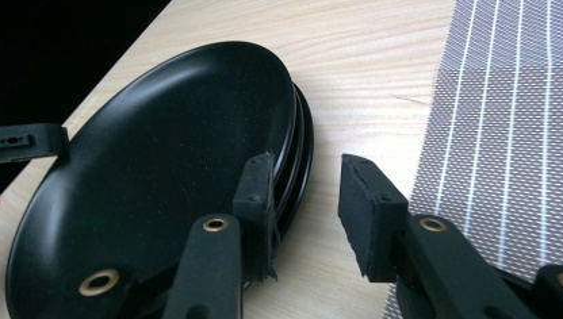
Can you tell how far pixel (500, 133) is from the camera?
Around 0.147 metres.
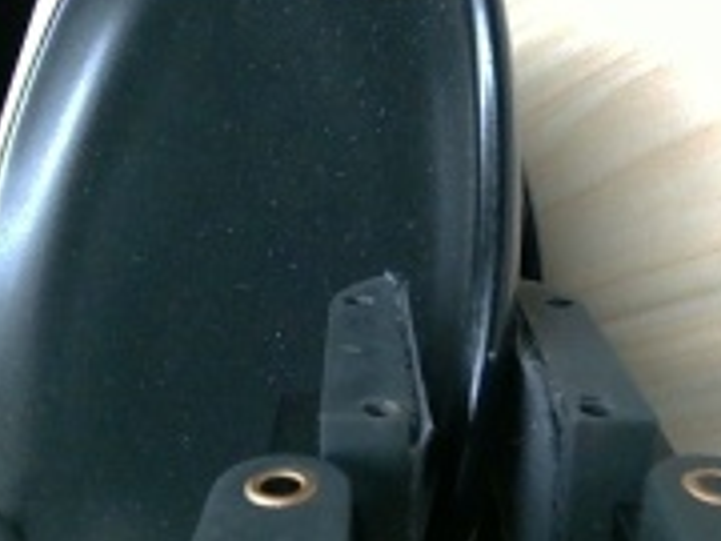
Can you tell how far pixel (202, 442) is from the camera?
Around 0.190 metres.
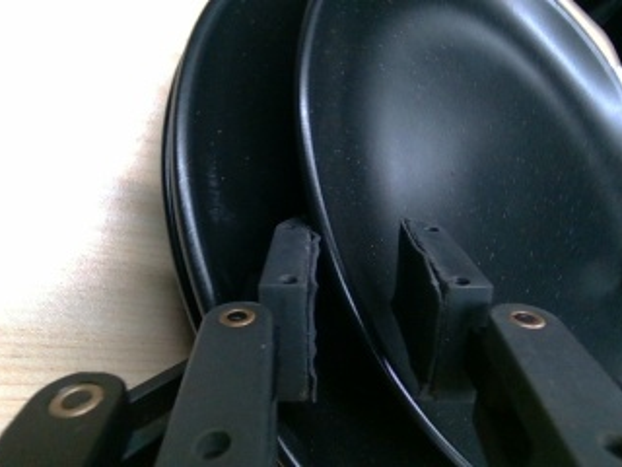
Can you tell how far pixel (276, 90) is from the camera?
Around 0.125 metres.
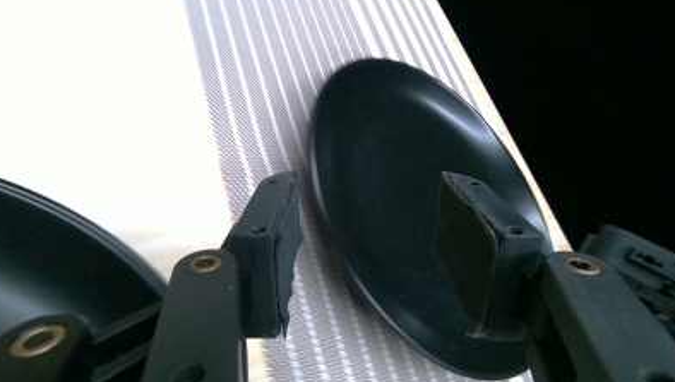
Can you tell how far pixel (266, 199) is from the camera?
Around 0.091 metres.
